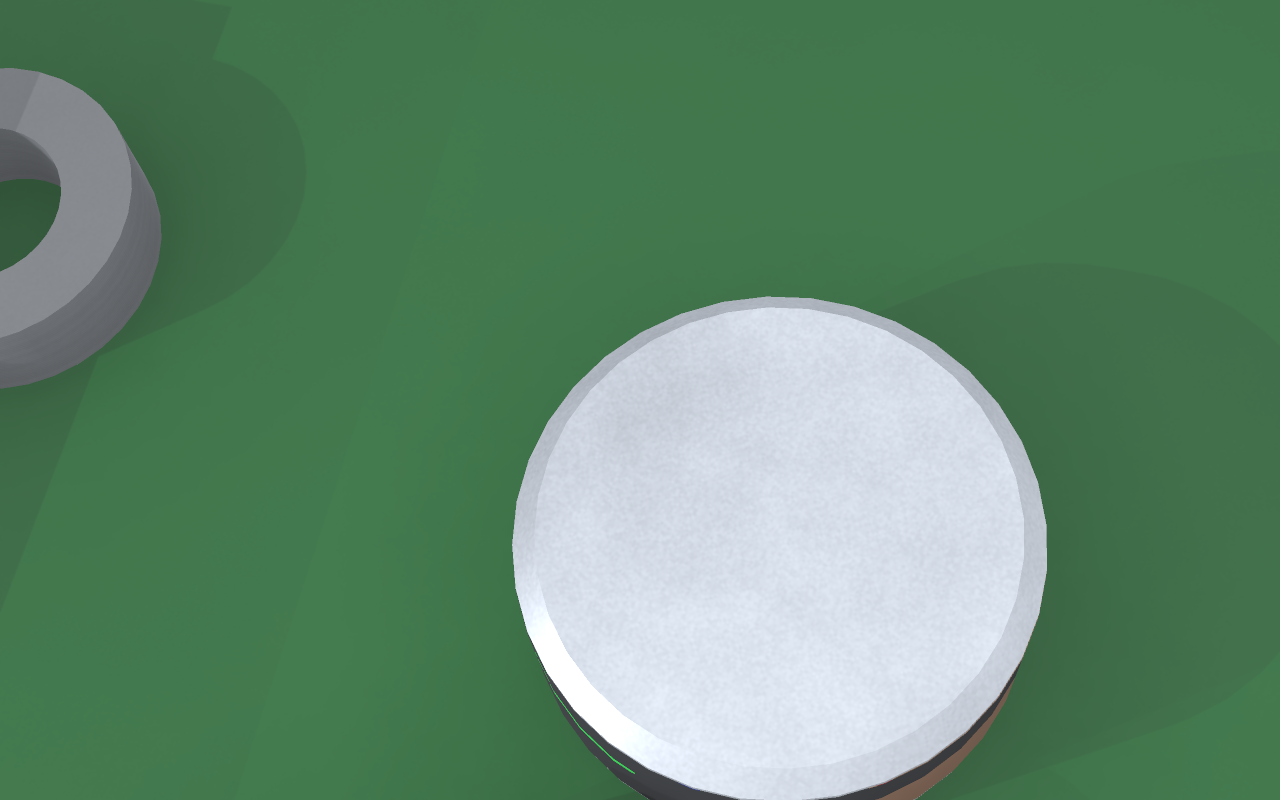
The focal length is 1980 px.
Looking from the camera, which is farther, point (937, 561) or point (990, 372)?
point (990, 372)

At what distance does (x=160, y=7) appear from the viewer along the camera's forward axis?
40.2 centimetres

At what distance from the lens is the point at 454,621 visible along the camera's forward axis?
1.132 feet

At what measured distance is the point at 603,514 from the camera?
1.030ft

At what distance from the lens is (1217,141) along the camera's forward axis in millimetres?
373

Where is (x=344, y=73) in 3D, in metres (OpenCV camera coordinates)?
(-0.059, -0.065, 0.392)

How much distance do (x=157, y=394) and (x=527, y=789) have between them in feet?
0.338

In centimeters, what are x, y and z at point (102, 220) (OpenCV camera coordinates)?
(-9.8, -3.3, 36.0)

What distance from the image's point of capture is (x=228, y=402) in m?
0.365

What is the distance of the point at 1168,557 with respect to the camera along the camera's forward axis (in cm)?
34.1

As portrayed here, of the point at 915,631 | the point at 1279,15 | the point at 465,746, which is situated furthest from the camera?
the point at 1279,15

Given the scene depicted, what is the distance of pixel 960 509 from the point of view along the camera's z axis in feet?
1.018

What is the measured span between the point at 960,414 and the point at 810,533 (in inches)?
1.24

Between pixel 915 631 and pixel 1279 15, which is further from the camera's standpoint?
pixel 1279 15

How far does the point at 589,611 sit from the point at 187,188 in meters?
0.133

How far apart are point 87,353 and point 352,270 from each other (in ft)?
0.169

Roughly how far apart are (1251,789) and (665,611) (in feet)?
0.338

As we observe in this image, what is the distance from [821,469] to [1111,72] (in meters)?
0.117

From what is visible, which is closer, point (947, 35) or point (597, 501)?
point (597, 501)

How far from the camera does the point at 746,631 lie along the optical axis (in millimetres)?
305

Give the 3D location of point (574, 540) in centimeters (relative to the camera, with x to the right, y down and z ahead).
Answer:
(-1.0, 2.2, 31.2)

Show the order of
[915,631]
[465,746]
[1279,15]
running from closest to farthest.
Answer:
[915,631] → [465,746] → [1279,15]

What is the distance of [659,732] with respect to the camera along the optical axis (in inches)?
11.78
